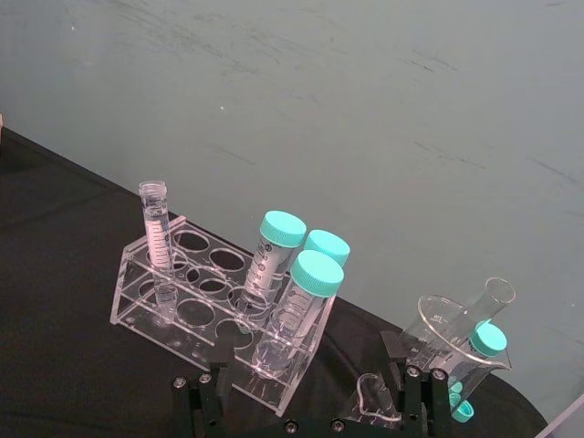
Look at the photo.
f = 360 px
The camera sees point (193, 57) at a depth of 29.0 inches.
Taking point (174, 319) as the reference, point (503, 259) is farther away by 16.4 inches.
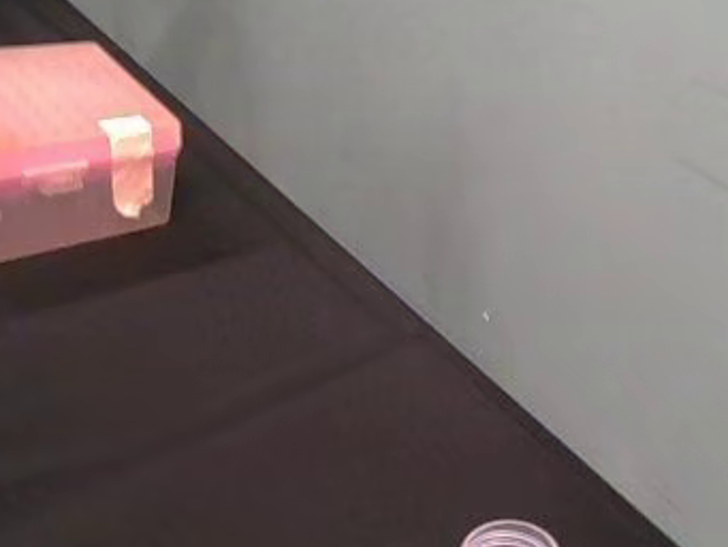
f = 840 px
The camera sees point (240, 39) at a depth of 41.5 inches.
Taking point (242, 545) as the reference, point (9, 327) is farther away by 2.3 inches.
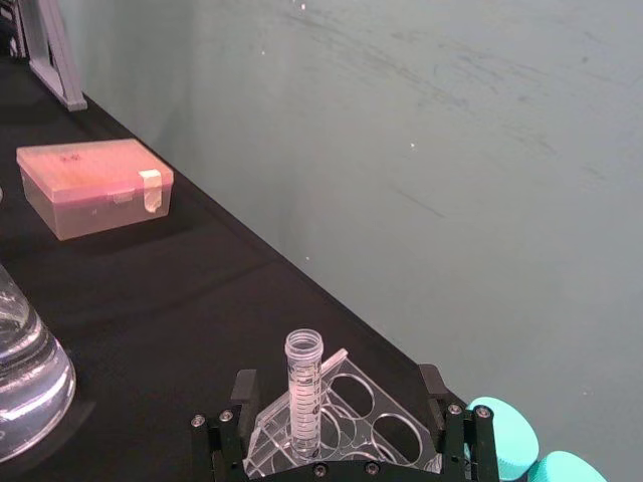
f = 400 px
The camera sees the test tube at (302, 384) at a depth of 7.6 inches.
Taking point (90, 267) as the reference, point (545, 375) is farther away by 11.8 inches.
